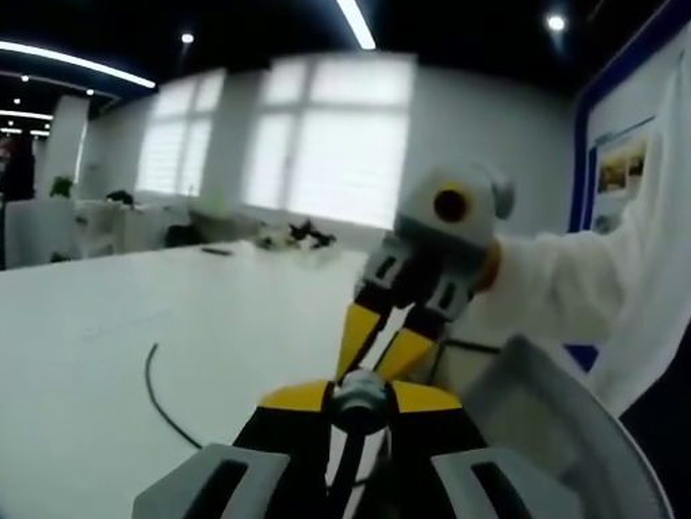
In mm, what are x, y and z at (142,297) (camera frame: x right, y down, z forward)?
(-570, 109, 655)

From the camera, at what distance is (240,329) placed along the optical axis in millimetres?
635

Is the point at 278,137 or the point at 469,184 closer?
the point at 469,184

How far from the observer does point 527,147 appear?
6.776 ft

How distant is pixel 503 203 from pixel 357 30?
2.499 m

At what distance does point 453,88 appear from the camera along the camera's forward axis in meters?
2.181

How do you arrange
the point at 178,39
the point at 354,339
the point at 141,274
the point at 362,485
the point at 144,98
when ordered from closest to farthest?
the point at 354,339 → the point at 362,485 → the point at 141,274 → the point at 178,39 → the point at 144,98

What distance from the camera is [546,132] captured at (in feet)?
6.498

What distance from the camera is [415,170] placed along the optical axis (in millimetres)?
2391

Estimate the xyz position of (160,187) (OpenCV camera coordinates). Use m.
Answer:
(-2.536, -0.956, 3.239)

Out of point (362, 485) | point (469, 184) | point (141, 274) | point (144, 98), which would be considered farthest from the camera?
point (144, 98)

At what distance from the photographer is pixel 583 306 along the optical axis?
22.4cm

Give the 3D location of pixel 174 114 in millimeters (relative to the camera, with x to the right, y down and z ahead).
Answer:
(-2392, -1968, 3068)

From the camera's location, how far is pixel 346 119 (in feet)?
8.186

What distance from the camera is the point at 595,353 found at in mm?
1292

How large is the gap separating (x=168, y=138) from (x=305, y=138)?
2.142m

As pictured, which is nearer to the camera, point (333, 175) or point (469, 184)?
point (469, 184)

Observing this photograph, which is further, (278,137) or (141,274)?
(278,137)

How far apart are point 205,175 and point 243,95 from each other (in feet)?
3.391

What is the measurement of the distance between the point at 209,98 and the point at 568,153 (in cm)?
404.6

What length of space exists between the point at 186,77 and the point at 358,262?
3.650 metres

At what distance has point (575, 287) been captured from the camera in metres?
0.229

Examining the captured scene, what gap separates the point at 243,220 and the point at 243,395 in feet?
7.696
